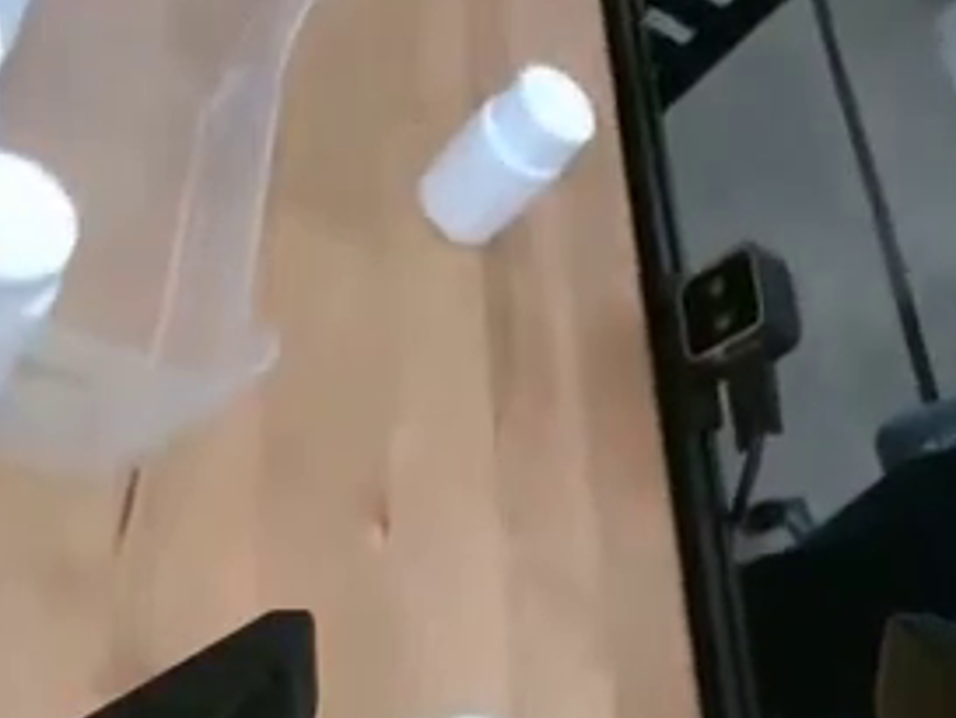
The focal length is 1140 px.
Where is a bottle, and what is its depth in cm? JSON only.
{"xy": [530, 127], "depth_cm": 43.6}
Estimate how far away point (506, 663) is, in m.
0.410
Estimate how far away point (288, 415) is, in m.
0.398
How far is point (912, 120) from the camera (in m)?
2.588
